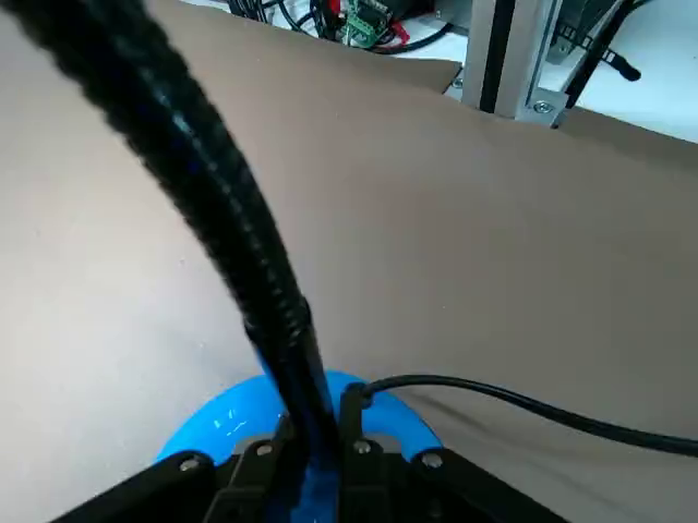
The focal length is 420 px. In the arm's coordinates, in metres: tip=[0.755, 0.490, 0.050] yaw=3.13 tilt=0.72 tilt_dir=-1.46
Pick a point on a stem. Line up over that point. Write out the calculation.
Stem: pixel (197, 196)
Where the gripper would land: (327, 411)
Error right in the picture ≈ 0.003 m
Error up in the picture ≈ -0.005 m (measured in the arm's xy plane; from this camera angle, the point appears above the landing spot)
Picture right, in the arm's axes = (cos(yaw), sin(yaw)) = (cos(3.13), sin(3.13)) = (-1.000, 0.012)
Picture up, in the arm's axes = (-sin(yaw), cos(yaw)) = (-0.012, -1.000)
Move = error right * picture right + error up * picture up = 0.003 * (-1.000, 0.012) + (-0.005) * (-0.012, -1.000) = (-0.003, 0.005) m
Goal = tip + move = (0.755, 0.490) + (-0.003, 0.005) = (0.752, 0.495) m
Length of the move = sqrt((-0.003)^2 + 0.005^2) = 0.006 m
Lined up before the move (within 0.02 m)? 0.006 < 0.02, so yes
